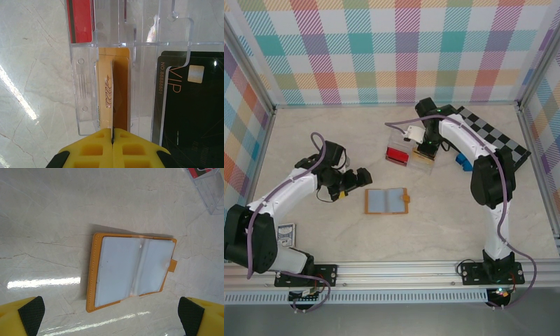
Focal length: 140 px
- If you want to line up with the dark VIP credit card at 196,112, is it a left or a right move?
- right
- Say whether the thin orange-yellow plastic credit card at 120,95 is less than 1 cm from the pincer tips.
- no
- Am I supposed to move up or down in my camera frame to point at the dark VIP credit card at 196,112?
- up
